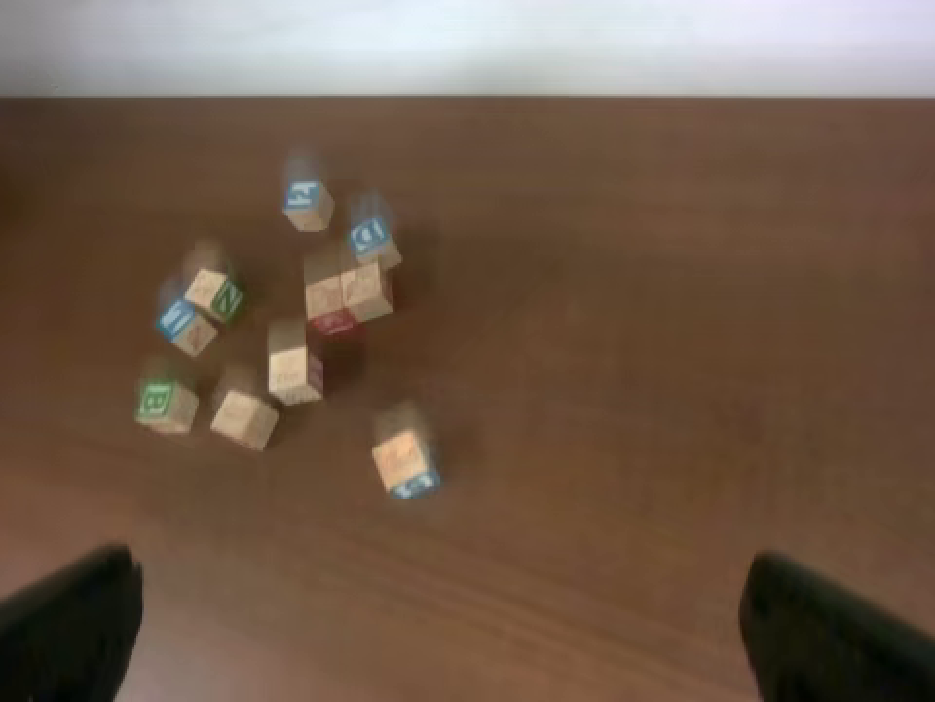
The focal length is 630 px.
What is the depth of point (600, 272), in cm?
44.8
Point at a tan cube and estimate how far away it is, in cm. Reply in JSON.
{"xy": [363, 281], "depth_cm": 46.8}
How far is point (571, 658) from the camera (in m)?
0.35
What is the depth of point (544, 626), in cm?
35.7
